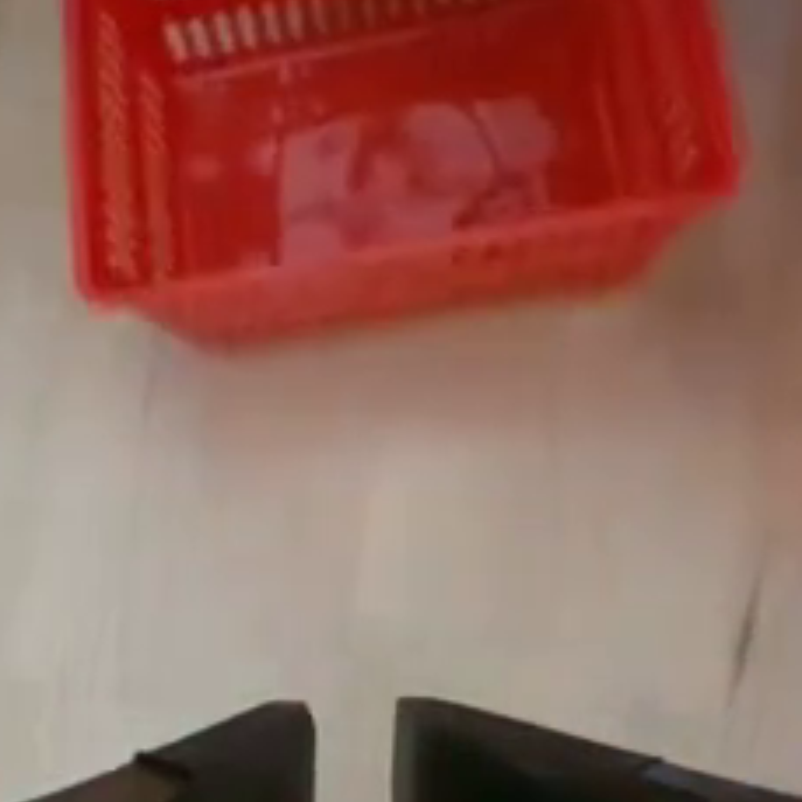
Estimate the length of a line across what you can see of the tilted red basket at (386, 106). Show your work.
Physical size ≈ 15.9 cm
Opposite edges: (68, 138), (737, 138)
Size in pixels = 737 − 68 = 669 px
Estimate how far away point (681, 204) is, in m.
0.25
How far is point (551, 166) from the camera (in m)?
0.32
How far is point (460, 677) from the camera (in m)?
0.31
